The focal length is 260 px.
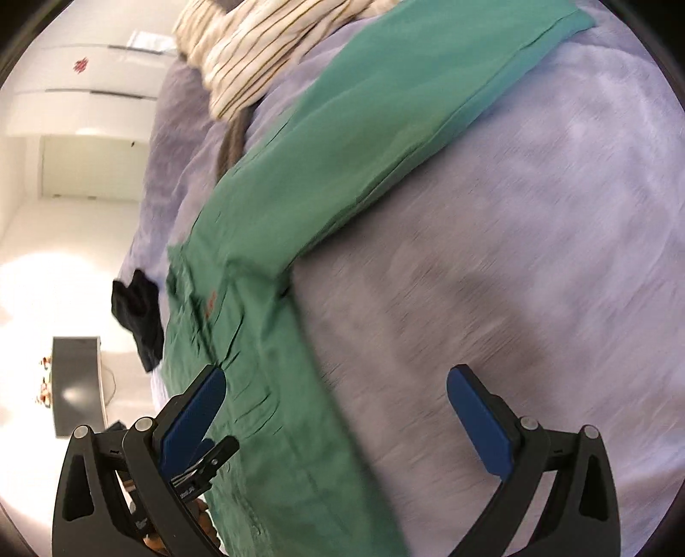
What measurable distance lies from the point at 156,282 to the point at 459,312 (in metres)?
0.859

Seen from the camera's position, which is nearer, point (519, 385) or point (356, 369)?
point (519, 385)

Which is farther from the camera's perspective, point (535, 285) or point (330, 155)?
point (330, 155)

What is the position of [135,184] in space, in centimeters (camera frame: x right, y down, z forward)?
(-205.7, -110.3, 195.6)

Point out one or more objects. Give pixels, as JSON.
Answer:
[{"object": "dark flat screen", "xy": [79, 386]}]

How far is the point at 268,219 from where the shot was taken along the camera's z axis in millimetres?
227

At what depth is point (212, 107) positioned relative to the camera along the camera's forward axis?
0.335m

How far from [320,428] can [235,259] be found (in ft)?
0.532

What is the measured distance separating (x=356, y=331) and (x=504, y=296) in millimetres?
93

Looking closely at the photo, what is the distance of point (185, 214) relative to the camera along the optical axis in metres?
0.517

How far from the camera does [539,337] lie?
91 mm

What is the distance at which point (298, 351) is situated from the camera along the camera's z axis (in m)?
0.190

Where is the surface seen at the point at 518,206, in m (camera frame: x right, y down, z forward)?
(0.087, -0.041, 0.100)

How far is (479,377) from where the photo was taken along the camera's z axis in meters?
0.108

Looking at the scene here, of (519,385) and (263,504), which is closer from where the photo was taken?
(519,385)

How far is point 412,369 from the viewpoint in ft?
0.447

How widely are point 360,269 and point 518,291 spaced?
9.7 cm

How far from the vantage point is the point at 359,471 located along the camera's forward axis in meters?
0.139
